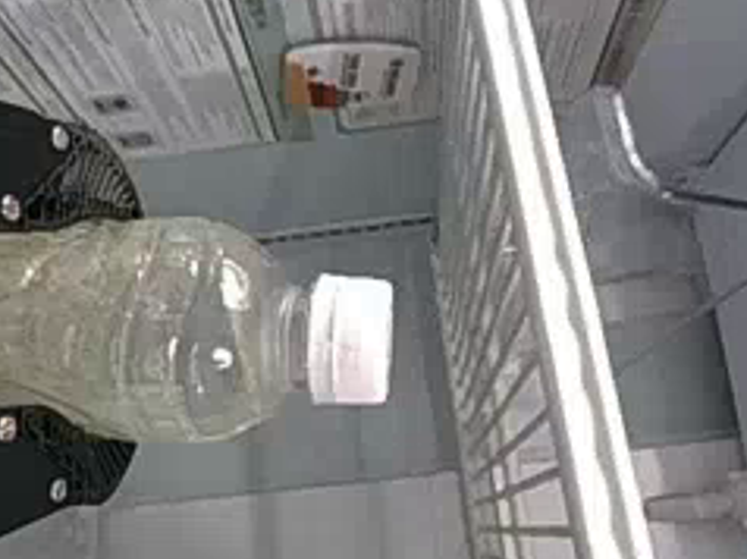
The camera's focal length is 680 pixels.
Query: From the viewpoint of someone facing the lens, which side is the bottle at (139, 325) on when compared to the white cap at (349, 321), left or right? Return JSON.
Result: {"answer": "right"}
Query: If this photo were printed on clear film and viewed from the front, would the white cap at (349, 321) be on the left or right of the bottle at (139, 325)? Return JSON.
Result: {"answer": "right"}
